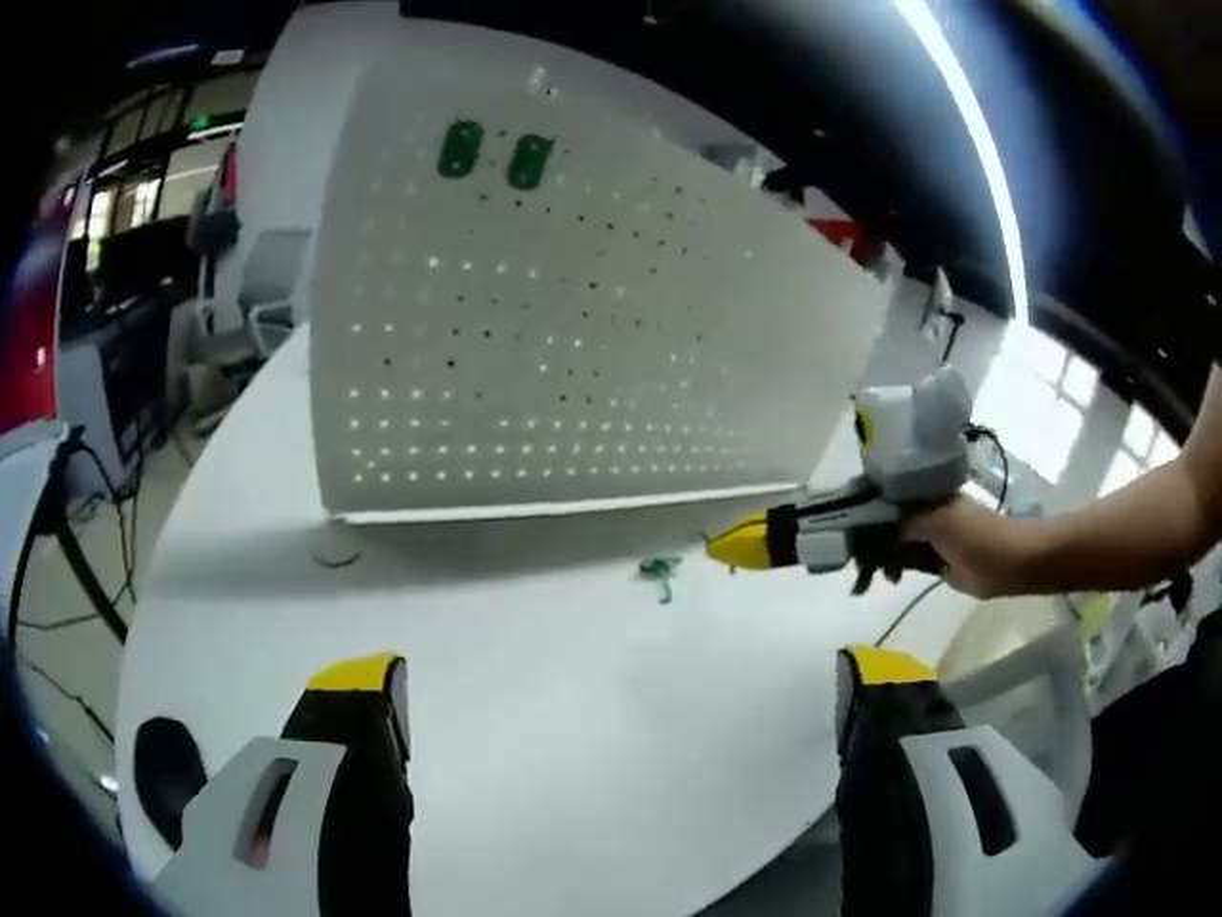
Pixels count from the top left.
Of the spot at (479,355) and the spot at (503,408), the spot at (503,408) is lower.
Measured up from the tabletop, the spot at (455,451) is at 2.9 in.
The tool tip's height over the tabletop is 6.2 in.
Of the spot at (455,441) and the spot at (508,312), the spot at (455,441) is lower.
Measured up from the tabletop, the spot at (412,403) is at 4.7 in.
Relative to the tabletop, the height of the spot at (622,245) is 10.6 in.
